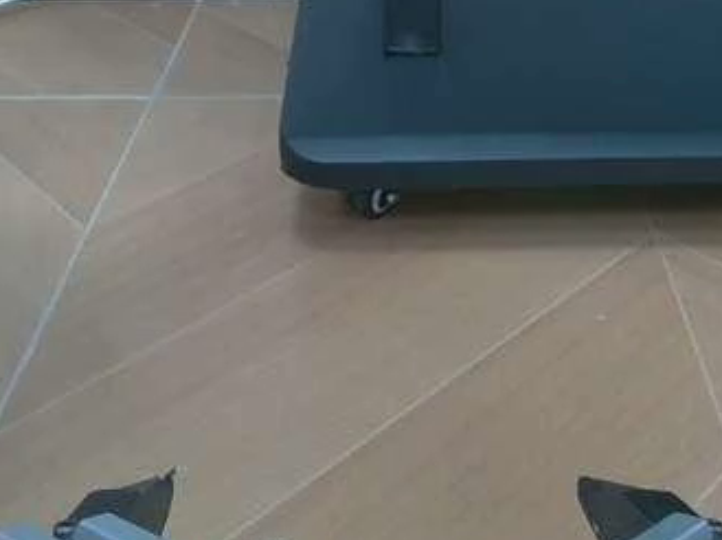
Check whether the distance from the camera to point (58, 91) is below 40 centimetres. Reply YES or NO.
NO
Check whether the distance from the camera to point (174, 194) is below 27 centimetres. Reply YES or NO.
NO
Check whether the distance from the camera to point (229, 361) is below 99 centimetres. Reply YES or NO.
YES
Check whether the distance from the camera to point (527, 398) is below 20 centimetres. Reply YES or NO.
NO
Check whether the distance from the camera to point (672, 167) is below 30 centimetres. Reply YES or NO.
NO
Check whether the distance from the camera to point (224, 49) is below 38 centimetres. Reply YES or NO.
NO
